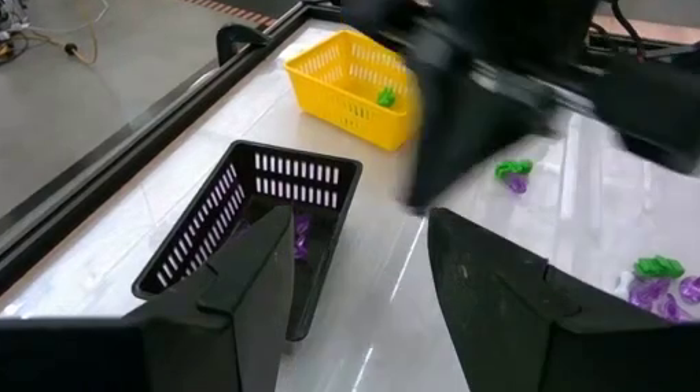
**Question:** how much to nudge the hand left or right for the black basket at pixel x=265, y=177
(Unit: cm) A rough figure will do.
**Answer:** 6 centimeters left

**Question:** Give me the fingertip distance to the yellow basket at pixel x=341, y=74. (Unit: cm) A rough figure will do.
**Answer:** Approximately 44 centimeters

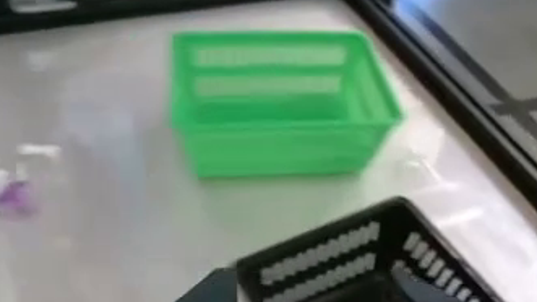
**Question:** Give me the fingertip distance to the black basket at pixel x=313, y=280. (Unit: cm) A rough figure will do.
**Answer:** Approximately 19 centimeters

